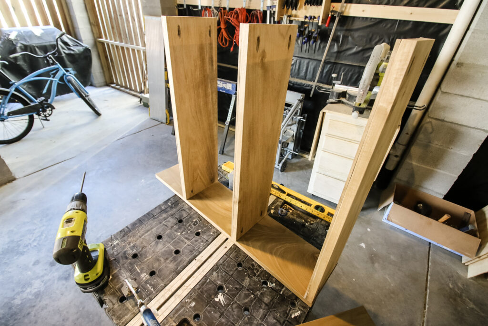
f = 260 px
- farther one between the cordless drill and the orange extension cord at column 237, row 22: the orange extension cord
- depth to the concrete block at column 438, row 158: 1.4 metres
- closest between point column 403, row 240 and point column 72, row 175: point column 403, row 240
